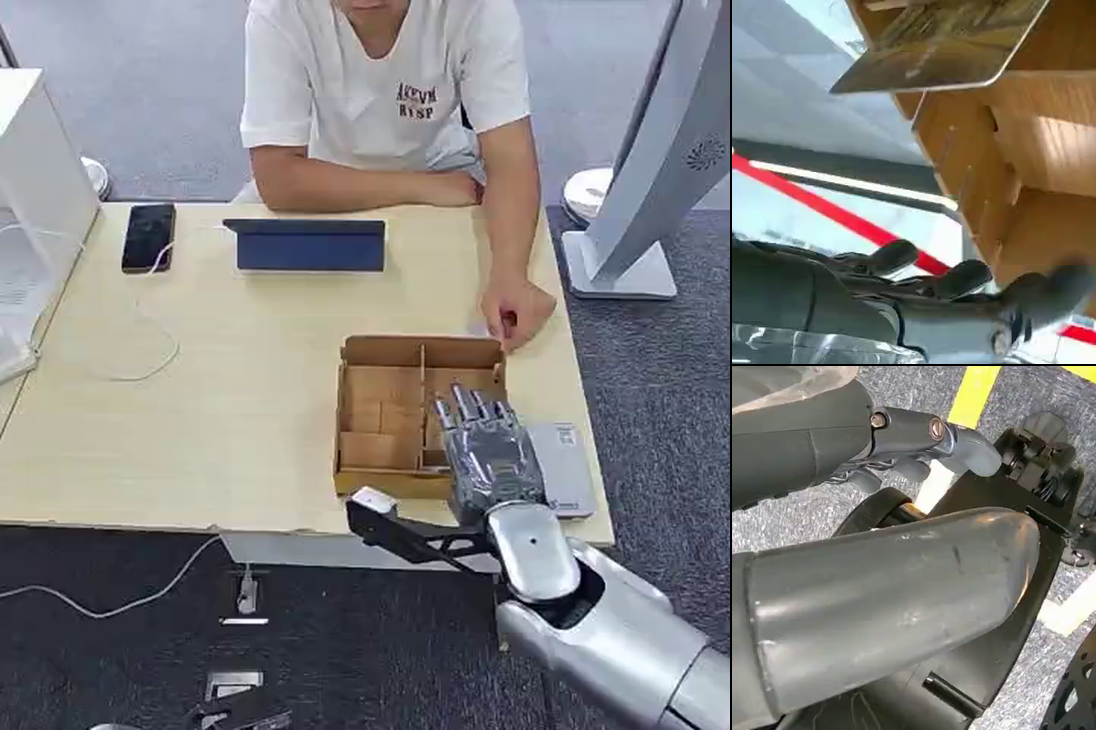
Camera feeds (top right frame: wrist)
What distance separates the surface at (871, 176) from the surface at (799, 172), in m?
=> 0.65
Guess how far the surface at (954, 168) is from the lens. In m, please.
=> 0.23
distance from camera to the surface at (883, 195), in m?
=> 3.74
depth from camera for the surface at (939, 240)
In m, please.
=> 3.52
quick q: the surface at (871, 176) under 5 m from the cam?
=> Yes.
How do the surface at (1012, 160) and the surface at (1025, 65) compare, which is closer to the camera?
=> surface at (1025, 65)
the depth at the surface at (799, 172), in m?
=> 4.06
